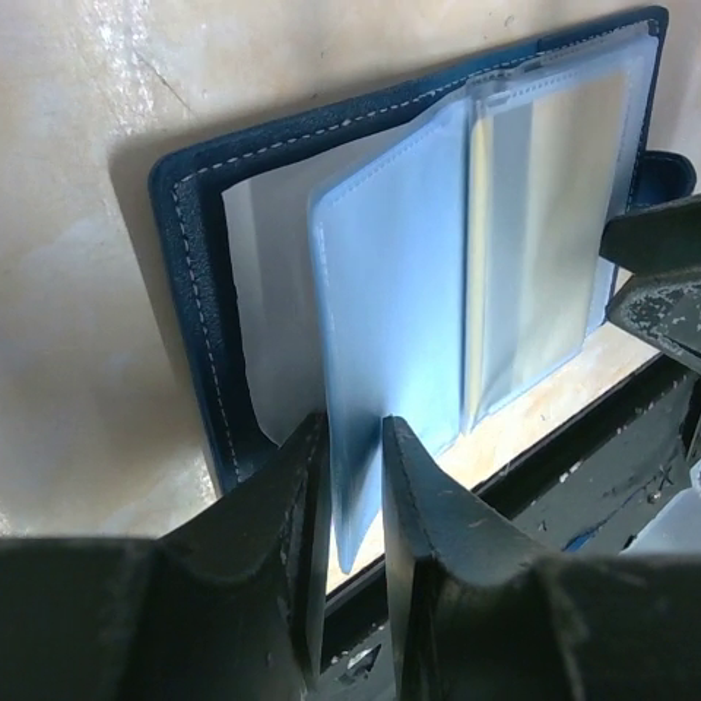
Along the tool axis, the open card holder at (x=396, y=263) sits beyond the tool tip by 2 cm.
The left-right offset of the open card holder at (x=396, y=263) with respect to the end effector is 1 cm to the right.
